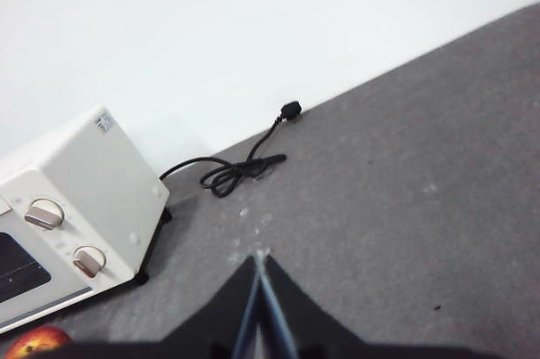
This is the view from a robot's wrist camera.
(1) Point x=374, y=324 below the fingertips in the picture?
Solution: Yes.
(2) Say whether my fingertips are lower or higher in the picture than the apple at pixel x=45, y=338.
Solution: The fingertips are higher in the picture.
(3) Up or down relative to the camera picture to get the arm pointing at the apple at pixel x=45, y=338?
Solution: Shift down, then it points at the apple at pixel x=45, y=338.
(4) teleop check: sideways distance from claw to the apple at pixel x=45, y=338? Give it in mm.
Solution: Just about 225 millimeters to the left.
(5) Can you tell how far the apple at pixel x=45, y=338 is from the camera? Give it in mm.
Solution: Somewhere near 422 millimeters.
